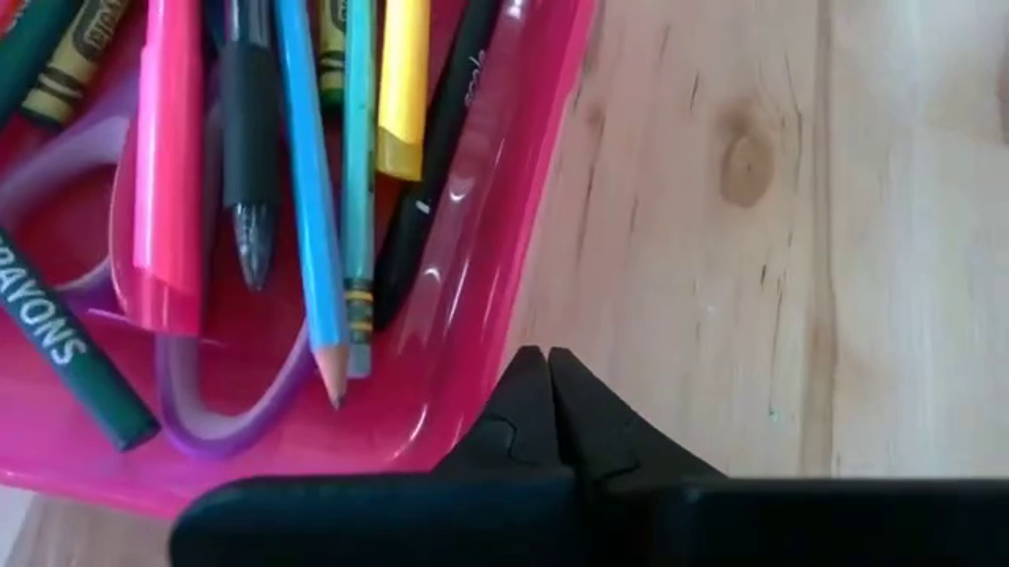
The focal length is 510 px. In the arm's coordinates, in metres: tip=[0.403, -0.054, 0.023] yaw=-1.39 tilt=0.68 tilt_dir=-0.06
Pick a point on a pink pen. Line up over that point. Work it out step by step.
Pink pen: pixel (169, 128)
Spot straight below the gripper: (532, 387)
Error right in the image ≈ -0.082 m
Error up in the image ≈ 0.047 m
Image right, in the arm's axes = (cos(yaw), sin(yaw)) = (cos(-1.39), sin(-1.39)) = (0.180, -0.984)
Image up, in the arm's axes = (-sin(yaw), cos(yaw)) = (0.984, 0.180)
Move = error right · image right + error up · image up = -0.082 · (0.180, -0.984) + 0.047 · (0.984, 0.180) = (0.031, 0.089) m
New position = tip + move = (0.403, -0.054) + (0.031, 0.089) = (0.434, 0.035) m
Length of the move = √(0.031² + 0.089²) = 0.094 m
Lined up already (within 0.02 m)? 0.094 ≥ 0.02, so no
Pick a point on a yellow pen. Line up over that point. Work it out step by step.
Yellow pen: pixel (390, 150)
Spot straight below the gripper: (532, 387)
Error right in the image ≈ -0.039 m
Error up in the image ≈ 0.050 m
Image right, in the arm's axes = (cos(yaw), sin(yaw)) = (cos(-1.39), sin(-1.39)) = (0.180, -0.984)
Image up, in the arm's axes = (-sin(yaw), cos(yaw)) = (0.984, 0.180)
Move = error right · image right + error up · image up = -0.039 · (0.180, -0.984) + 0.050 · (0.984, 0.180) = (0.042, 0.047) m
New position = tip + move = (0.403, -0.054) + (0.042, 0.047) = (0.445, -0.007) m
Length of the move = √(0.042² + 0.047²) = 0.063 m
Lined up already (within 0.02 m)? 0.063 ≥ 0.02, so no
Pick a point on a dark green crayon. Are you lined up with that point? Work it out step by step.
Dark green crayon: pixel (51, 328)
Spot straight below the gripper: (532, 387)
Error right in the image ≈ -0.100 m
Error up in the image ≈ 0.007 m
Image right, in the arm's axes = (cos(yaw), sin(yaw)) = (cos(-1.39), sin(-1.39)) = (0.180, -0.984)
Image up, in the arm's axes = (-sin(yaw), cos(yaw)) = (0.984, 0.180)
Move = error right · image right + error up · image up = -0.100 · (0.180, -0.984) + 0.007 · (0.984, 0.180) = (-0.011, 0.100) m
New position = tip + move = (0.403, -0.054) + (-0.011, 0.100) = (0.392, 0.046) m
Length of the move = √((-0.011)² + 0.100²) = 0.101 m
Lined up (within 0.02 m)? 0.101 ≥ 0.02, so no
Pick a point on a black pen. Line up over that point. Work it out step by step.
Black pen: pixel (249, 95)
Spot straight below the gripper: (532, 387)
Error right in the image ≈ -0.067 m
Error up in the image ≈ 0.055 m
Image right, in the arm's axes = (cos(yaw), sin(yaw)) = (cos(-1.39), sin(-1.39)) = (0.180, -0.984)
Image up, in the arm's axes = (-sin(yaw), cos(yaw)) = (0.984, 0.180)
Move = error right · image right + error up · image up = -0.067 · (0.180, -0.984) + 0.055 · (0.984, 0.180) = (0.042, 0.076) m
New position = tip + move = (0.403, -0.054) + (0.042, 0.076) = (0.445, 0.022) m
Length of the move = √(0.042² + 0.076²) = 0.087 m
Lined up already (within 0.02 m)? 0.087 ≥ 0.02, so no
